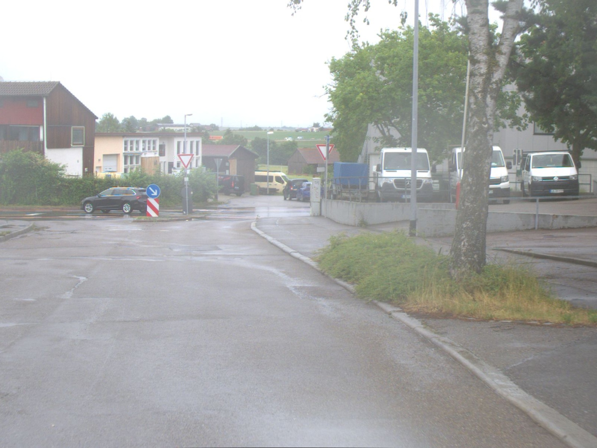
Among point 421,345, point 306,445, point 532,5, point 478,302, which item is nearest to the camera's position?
point 306,445

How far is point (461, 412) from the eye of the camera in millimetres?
8905

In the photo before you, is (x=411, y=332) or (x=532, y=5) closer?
(x=411, y=332)

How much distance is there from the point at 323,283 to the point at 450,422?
11561mm

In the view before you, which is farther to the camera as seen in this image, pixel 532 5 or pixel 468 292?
pixel 532 5

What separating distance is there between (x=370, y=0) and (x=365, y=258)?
512cm

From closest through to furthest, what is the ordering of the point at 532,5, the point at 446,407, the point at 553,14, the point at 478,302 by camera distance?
1. the point at 446,407
2. the point at 478,302
3. the point at 553,14
4. the point at 532,5

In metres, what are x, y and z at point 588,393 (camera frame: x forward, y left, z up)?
(9.35, -2.11, -1.23)

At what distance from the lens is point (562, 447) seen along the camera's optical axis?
25.1 ft

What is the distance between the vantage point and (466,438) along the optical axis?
8054 mm

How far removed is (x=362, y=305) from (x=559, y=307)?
2893 millimetres

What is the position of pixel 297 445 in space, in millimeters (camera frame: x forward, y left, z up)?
(7672, 7, -1316)

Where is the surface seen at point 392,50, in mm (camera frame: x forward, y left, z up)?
(56119, -4129, 7544)

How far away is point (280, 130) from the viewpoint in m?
56.9

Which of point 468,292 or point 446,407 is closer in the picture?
point 446,407

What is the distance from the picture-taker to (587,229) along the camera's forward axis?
3124 centimetres

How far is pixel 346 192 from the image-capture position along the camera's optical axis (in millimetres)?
48933

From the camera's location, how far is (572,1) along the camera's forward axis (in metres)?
15.8

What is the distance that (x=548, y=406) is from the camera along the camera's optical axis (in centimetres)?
898

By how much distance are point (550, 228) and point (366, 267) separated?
13.3 metres

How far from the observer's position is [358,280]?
63.6ft

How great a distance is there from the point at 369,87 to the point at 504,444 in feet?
155

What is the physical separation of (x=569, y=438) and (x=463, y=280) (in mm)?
7758
